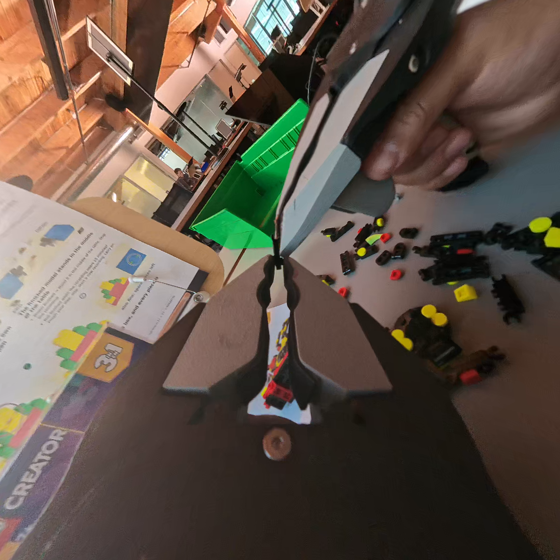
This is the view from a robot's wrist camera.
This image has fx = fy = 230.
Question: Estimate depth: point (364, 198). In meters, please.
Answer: approximately 0.134 m

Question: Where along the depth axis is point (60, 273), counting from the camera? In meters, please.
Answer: approximately 0.287 m

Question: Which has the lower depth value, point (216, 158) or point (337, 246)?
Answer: point (337, 246)

